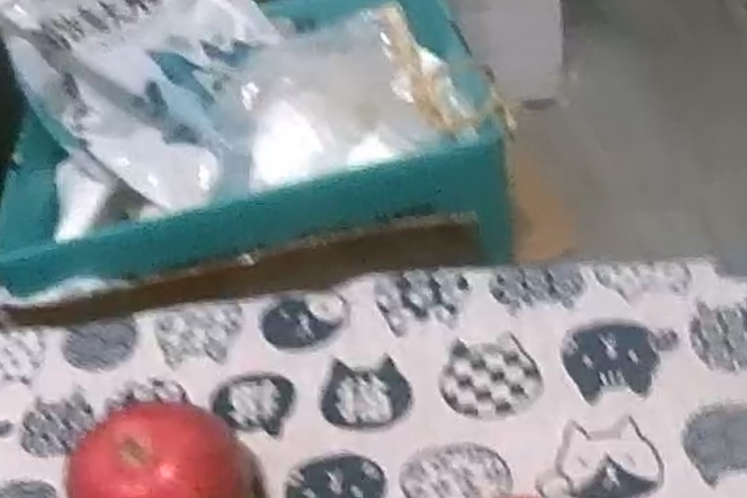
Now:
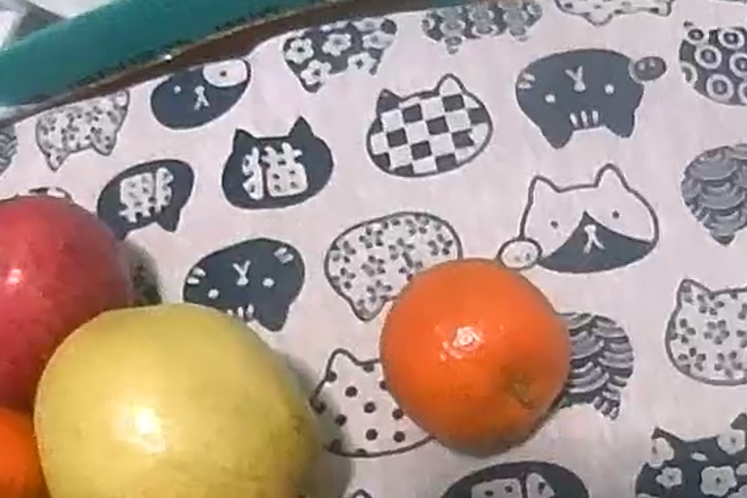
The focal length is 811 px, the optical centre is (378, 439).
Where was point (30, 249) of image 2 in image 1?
[183, 451]
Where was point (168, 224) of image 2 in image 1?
[273, 432]
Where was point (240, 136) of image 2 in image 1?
[336, 365]
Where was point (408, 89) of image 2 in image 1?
[475, 342]
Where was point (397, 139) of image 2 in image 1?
[465, 383]
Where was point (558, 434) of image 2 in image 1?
out of view
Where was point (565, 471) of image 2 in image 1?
out of view
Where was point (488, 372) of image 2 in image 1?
out of view
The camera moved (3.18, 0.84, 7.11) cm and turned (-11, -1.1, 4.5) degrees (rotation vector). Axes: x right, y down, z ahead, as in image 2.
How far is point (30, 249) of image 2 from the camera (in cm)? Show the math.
Match in image 1: (183, 451)
Lens distortion: too large to triangulate
Depth by eye ~ 20.8 cm
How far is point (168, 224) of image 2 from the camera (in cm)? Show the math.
Match in image 1: (273, 432)
Lens distortion: too large to triangulate
Depth by eye ~ 26.6 cm
